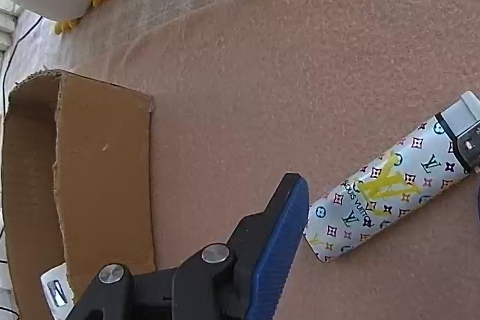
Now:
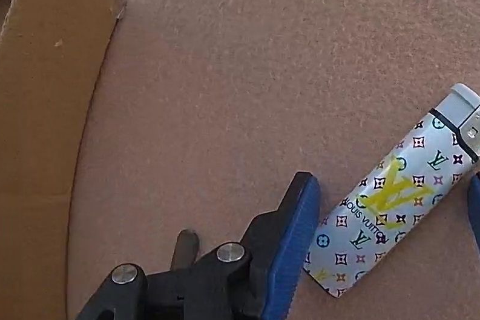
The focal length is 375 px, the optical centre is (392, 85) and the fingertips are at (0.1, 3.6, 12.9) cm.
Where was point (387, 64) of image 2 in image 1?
[351, 75]
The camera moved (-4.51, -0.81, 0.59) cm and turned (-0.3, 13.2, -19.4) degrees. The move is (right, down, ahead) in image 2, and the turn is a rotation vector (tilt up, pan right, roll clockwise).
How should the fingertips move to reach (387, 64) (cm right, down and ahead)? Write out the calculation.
Match in image 1: (351, 75)
Lens distortion: small
With the camera's turn undone = (351, 75) rotated by (0.3, -13.2, 19.4) degrees = (268, 44)
Parallax in x = 268 − 387 = -119 px
Pixels from centre = 268 − 392 = -124 px
Depth = (focal length × move right − pixels from centre × move ahead) ÷ parallax = (375 × (-4.51) − (-124) × 0.59) ÷ (-119) = (-1691.25 − (-73.16)) ÷ (-119) = -1618.09 ÷ (-119) = 13.6 cm
Right of the camera = (x − centre x) × depth ÷ focal length = (387 − 392) × 13.6 ÷ 375 = -0.2 cm
Down from the camera = (y − centre y) × depth ÷ focal length = (64 − 85) × 13.6 ÷ 375 = -0.8 cm
Offset = (right, down, depth) − fingertips = (-0.2, -0.8, 13.6) − (0.1, 3.6, 12.9) = (-0.3, -4.4, 0.7) cm
Would the fingertips close on that exact spot? no
